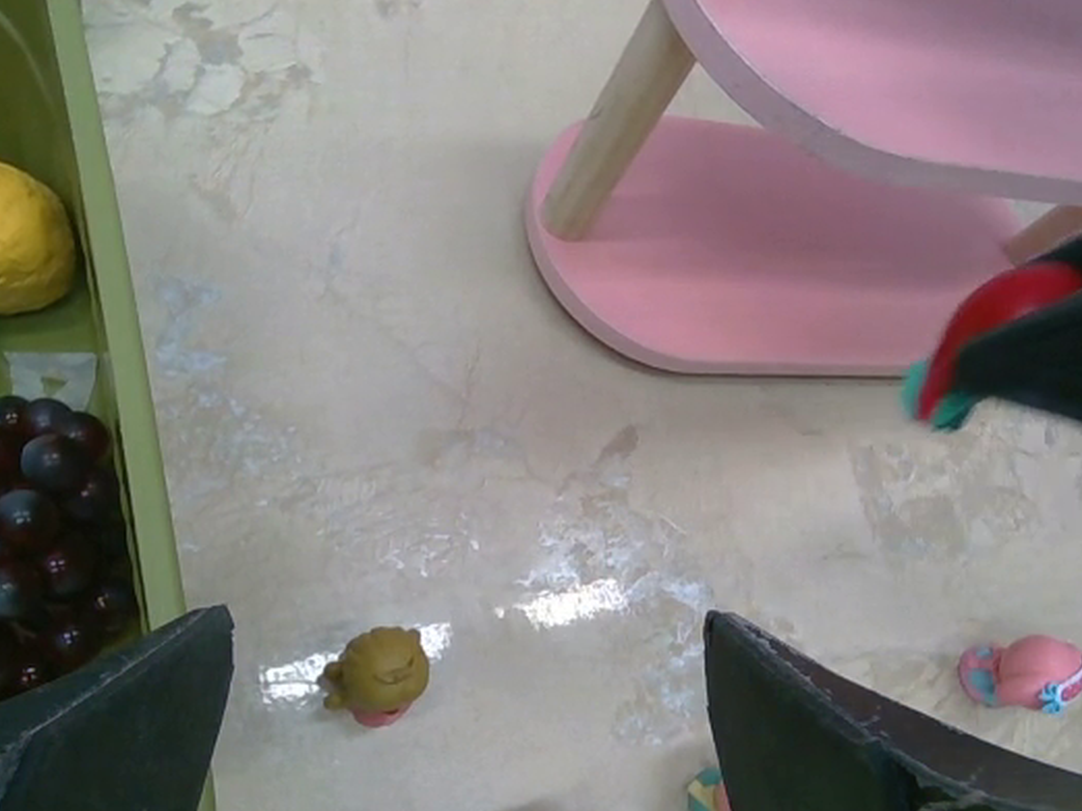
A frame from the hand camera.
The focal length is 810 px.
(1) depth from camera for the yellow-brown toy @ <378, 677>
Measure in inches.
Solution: I'd estimate 12.6in.
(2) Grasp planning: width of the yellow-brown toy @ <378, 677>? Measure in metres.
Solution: My estimate is 0.043m.
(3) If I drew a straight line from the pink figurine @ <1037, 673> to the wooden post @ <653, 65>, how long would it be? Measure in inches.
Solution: Around 14.4in.
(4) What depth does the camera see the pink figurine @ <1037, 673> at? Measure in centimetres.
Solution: Maybe 42.6cm.
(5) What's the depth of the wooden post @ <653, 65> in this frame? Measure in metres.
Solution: The camera is 0.349m from the wooden post @ <653, 65>.
